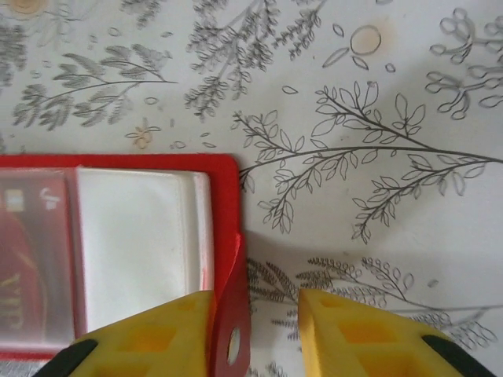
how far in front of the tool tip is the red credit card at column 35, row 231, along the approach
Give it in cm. 5.8 centimeters
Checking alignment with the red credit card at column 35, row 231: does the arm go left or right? Left
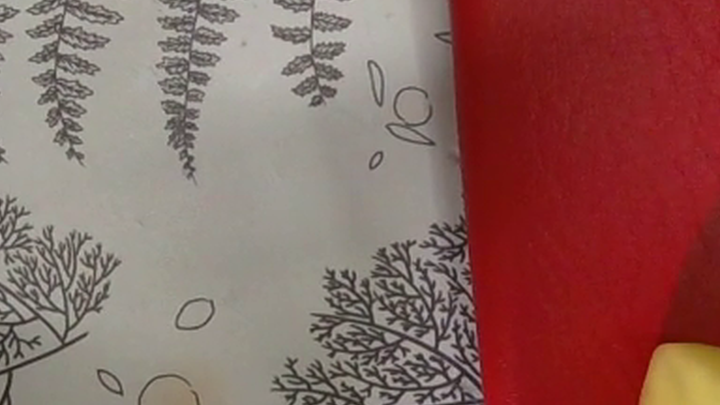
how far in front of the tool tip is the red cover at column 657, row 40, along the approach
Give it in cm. 2.2 centimeters
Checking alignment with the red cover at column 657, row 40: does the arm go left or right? Right
